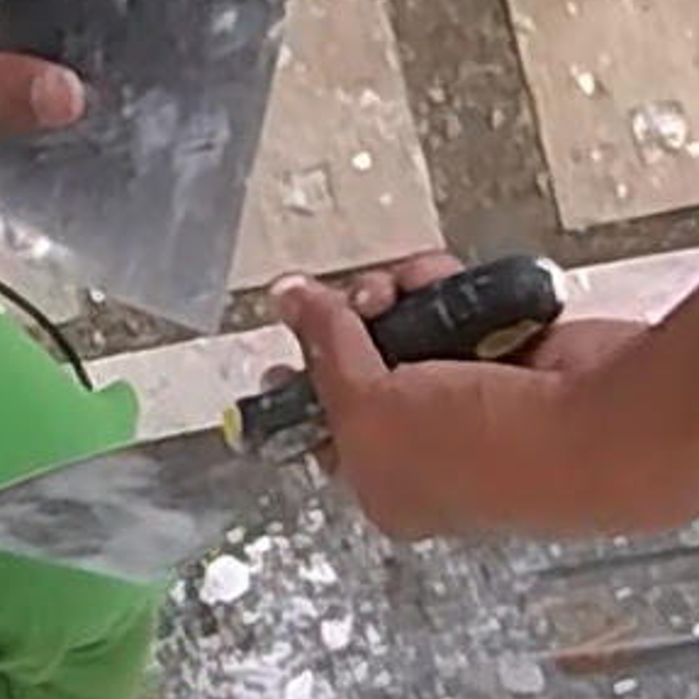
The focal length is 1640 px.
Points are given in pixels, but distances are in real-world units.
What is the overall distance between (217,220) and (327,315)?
47 millimetres

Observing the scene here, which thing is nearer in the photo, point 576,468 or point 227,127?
point 576,468

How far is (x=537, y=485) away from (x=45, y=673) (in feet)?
1.458

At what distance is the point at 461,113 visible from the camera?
292.5 cm

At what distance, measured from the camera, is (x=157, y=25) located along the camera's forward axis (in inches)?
18.73

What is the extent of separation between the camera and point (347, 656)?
2114 mm

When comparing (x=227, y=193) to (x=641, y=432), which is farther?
(x=227, y=193)

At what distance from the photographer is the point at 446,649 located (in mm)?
2137

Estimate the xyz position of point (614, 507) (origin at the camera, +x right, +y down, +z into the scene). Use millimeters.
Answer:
(60, 36, 378)

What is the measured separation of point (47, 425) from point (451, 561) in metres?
1.454

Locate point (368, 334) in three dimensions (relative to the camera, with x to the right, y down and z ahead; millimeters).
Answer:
(5, -4, 447)

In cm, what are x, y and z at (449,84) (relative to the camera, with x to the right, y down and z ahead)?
(17.6, -47.2, 295.1)

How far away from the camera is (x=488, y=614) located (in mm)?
2145

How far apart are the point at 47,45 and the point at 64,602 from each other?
306 millimetres

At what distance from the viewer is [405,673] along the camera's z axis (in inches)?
83.44

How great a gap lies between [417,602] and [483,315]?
1.744 meters

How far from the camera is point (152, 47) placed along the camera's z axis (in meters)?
0.475

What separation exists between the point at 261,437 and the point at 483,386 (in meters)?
0.100

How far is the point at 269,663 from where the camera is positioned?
2.095 metres

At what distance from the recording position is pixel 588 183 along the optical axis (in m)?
2.887
